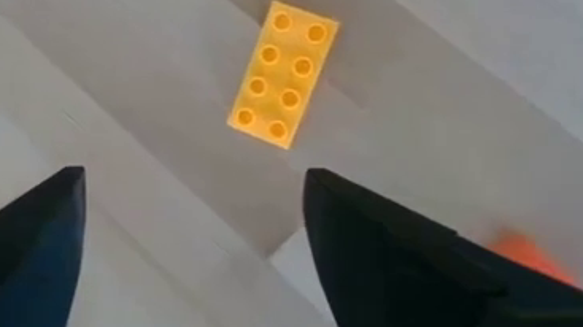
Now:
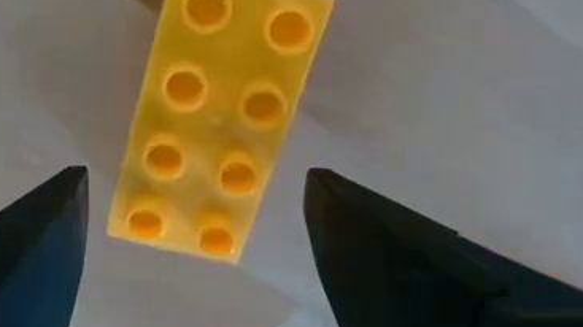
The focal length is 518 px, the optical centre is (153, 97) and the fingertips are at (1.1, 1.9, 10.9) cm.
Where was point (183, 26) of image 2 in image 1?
[272, 29]
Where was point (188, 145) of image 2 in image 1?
[268, 81]
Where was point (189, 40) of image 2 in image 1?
[273, 35]
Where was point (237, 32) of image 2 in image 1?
[293, 32]
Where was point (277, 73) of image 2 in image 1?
[309, 52]
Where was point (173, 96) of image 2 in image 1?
[264, 58]
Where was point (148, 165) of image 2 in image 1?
[250, 88]
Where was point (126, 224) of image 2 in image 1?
[236, 117]
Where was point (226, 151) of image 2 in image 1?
[285, 87]
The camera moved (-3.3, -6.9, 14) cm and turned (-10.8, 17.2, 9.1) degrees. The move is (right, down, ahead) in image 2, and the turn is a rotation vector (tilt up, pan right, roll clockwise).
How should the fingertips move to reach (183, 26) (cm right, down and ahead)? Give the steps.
Same point in image 1: (272, 29)
Lens distortion: small
Without the rotation = (272, 29) rotated by (10.8, -17.2, -9.1) degrees = (96, -78)
Shift in y = -78 - 26 = -104 px
Pixels from centre = -78 - 97 = -175 px
Depth = (focal length × move down - pixels from centre × move ahead) / shift = (518 × (-6.9) - (-175) × 14) / (-104) = (-3574.2 - (-2450)) / (-104) = -1124.2 / (-104) = 10.8 cm
Right of the camera = (x - centre x) × depth / focal length = (183 - 153) × 10.8 / 518 = 0.6 cm
Down from the camera = (y - centre y) × depth / focal length = (26 - 97) × 10.8 / 518 = -1.5 cm
Offset = (right, down, depth) - fingertips = (0.6, -1.5, 10.8) - (1.1, 1.9, 10.9) = (-0.5, -3.4, -0.1) cm
Is that point where the fingertips would close? no
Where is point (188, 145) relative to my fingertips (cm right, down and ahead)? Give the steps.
Same point in image 1: (268, 81)
Lens distortion: small
Without the rotation = (268, 81) rotated by (10.8, -17.2, -9.1) degrees = (100, -23)
Shift in y = -23 - 145 = -168 px
Pixels from centre = -23 - 97 = -120 px
Depth = (focal length × move down - pixels from centre × move ahead) / shift = (518 × (-6.9) - (-120) × 14) / (-168) = (-3574.2 - (-1680)) / (-168) = -1894.2 / (-168) = 11.3 cm
Right of the camera = (x - centre x) × depth / focal length = (188 - 153) × 11.3 / 518 = 0.8 cm
Down from the camera = (y - centre y) × depth / focal length = (145 - 97) × 11.3 / 518 = 1.0 cm
Offset = (right, down, depth) - fingertips = (0.8, 1.0, 11.3) - (1.1, 1.9, 10.9) = (-0.3, -0.9, 0.4) cm
Is that point where the fingertips would close? maybe
